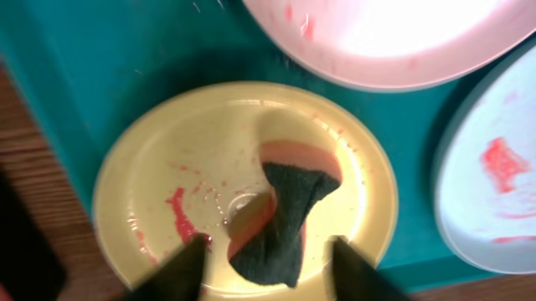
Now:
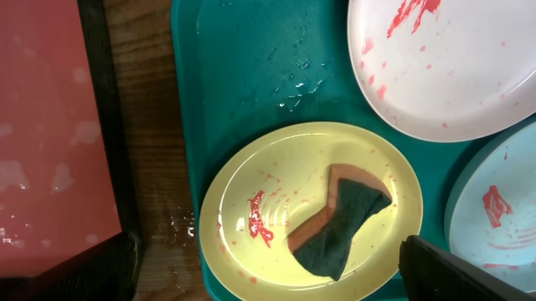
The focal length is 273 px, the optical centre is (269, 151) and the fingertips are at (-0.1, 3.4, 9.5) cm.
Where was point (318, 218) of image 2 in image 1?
[259, 214]
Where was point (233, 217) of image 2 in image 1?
[154, 224]
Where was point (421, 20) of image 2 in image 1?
out of view
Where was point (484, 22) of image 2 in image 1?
out of view
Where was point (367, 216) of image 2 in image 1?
[309, 207]
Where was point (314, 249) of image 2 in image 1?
[253, 255]
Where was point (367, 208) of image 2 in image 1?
[306, 198]
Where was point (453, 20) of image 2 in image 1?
out of view
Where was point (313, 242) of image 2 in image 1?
[252, 246]
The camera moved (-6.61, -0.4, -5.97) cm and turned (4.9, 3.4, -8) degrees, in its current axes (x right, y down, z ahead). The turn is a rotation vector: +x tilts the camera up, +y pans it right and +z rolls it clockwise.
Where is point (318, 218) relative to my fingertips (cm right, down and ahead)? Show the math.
Same point in image 1: (259, 214)
Lens distortion: small
Corrected for the turn = (259, 214) rotated by (-4.9, -3.4, 8) degrees = (232, 236)
Parallax in x = 232 - 318 = -86 px
Pixels from centre = 232 - 269 = -37 px
Depth = (focal length × move right - pixels from centre × move ahead) / parallax = (273 × (-6.61) - (-37) × (-5.97)) / (-86) = (-1804.53 - 220.89) / (-86) = -2025.42 / (-86) = 23.6 cm
Right of the camera = (x - centre x) × depth / focal length = (318 - 269) × 23.6 / 273 = 4.2 cm
Down from the camera = (y - centre y) × depth / focal length = (218 - 151) × 23.6 / 273 = 5.8 cm
From the fingertips = (right, down, depth) - fingertips = (4.2, 5.8, 23.6) - (-0.1, 3.4, 9.5) = (4.3, 2.4, 14.1) cm
Between the fingers? no
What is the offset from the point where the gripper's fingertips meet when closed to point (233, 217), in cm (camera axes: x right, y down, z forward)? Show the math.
Same point in image 1: (154, 224)
Lens distortion: small
Corrected for the turn = (154, 224) rotated by (-4.9, -3.4, 8) degrees = (120, 233)
Parallax in x = 120 - 233 = -113 px
Pixels from centre = 120 - 269 = -149 px
Depth = (focal length × move right - pixels from centre × move ahead) / parallax = (273 × (-6.61) - (-149) × (-5.97)) / (-113) = (-1804.53 - 889.53) / (-113) = -2694.06 / (-113) = 23.8 cm
Right of the camera = (x - centre x) × depth / focal length = (233 - 269) × 23.8 / 273 = -3.1 cm
Down from the camera = (y - centre y) × depth / focal length = (217 - 151) × 23.8 / 273 = 5.8 cm
From the fingertips = (right, down, depth) - fingertips = (-3.1, 5.8, 23.8) - (-0.1, 3.4, 9.5) = (-3.0, 2.4, 14.3) cm
Between the fingers? no
